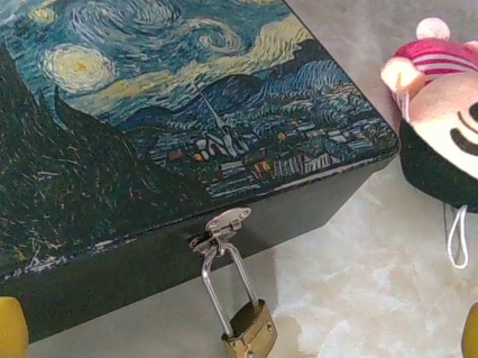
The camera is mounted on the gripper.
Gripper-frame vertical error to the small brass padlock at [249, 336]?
Down: 10.0 centimeters.
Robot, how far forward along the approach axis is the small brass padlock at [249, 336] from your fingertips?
Approximately 8.8 centimeters.
